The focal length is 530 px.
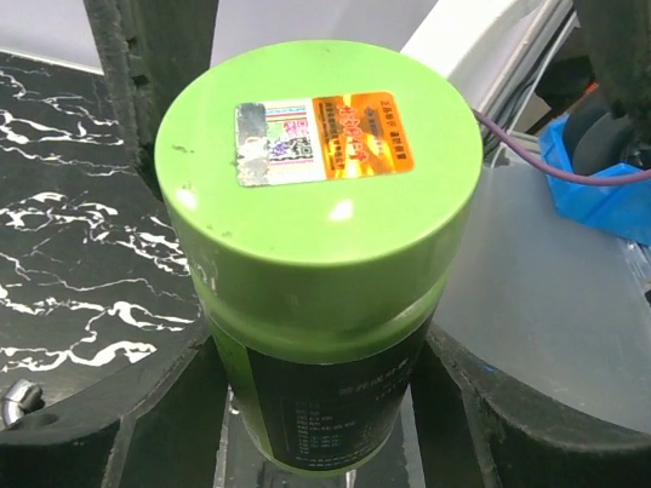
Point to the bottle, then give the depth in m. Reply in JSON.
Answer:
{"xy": [325, 390], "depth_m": 0.094}

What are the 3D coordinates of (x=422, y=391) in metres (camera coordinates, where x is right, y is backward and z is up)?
(0.023, -0.122, -0.035)

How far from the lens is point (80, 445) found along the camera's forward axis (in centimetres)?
5.8

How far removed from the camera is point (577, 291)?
670 mm

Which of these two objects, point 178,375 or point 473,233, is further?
point 473,233

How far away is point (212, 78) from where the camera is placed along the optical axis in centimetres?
8.7

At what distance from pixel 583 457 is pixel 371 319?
36 mm

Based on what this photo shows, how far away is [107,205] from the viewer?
529mm

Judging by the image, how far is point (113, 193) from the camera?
1.781ft

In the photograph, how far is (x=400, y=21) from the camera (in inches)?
26.92

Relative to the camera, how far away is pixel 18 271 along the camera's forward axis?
0.454 meters

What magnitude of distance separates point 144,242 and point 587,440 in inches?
19.72

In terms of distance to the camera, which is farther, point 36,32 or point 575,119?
point 575,119

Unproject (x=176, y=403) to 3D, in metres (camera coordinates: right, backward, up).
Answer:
(-0.027, -0.093, -0.029)

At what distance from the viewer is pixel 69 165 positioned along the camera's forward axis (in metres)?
0.549

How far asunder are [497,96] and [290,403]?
703mm

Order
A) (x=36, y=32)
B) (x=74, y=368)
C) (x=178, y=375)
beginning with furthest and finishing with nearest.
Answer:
(x=36, y=32) > (x=74, y=368) > (x=178, y=375)

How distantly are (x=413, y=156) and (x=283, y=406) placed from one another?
0.056 metres
